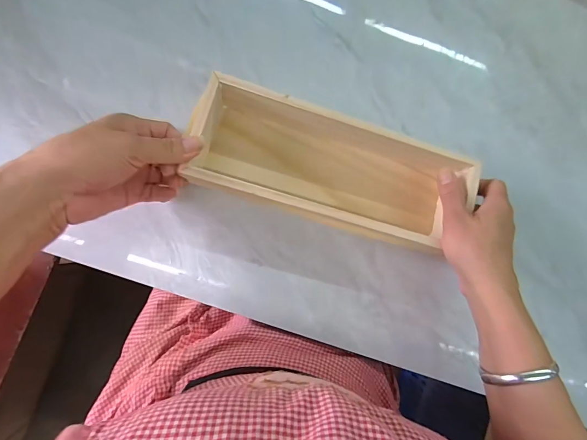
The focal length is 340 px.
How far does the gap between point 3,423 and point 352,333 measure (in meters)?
0.952

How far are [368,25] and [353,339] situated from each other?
1.197ft

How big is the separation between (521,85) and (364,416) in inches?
17.56

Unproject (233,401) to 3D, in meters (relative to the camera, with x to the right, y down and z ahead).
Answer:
(-0.033, 0.101, 0.196)

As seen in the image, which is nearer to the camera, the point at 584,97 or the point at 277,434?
the point at 277,434

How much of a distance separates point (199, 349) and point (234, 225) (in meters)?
0.130

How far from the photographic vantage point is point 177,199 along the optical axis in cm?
36.3

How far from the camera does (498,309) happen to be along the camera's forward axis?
288 millimetres

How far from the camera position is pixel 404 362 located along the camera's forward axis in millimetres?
377

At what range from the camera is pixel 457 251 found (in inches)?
12.37

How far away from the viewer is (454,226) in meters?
0.319

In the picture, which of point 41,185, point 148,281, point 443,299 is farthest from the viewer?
point 443,299

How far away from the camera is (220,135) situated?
1.213ft

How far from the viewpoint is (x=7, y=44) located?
35.2cm

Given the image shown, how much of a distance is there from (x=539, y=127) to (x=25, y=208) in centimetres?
53.6

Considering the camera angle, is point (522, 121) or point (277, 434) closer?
point (277, 434)

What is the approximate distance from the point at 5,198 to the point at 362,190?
318 millimetres

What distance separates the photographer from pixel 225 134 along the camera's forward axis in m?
0.371

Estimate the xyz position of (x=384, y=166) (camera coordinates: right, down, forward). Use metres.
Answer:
(0.104, -0.060, 0.386)

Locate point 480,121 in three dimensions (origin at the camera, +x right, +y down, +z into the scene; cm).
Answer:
(23.3, -12.2, 42.0)

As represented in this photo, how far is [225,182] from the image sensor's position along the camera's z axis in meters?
0.315

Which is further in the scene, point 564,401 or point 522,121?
point 522,121

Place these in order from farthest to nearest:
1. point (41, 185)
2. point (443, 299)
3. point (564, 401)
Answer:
1. point (443, 299)
2. point (564, 401)
3. point (41, 185)
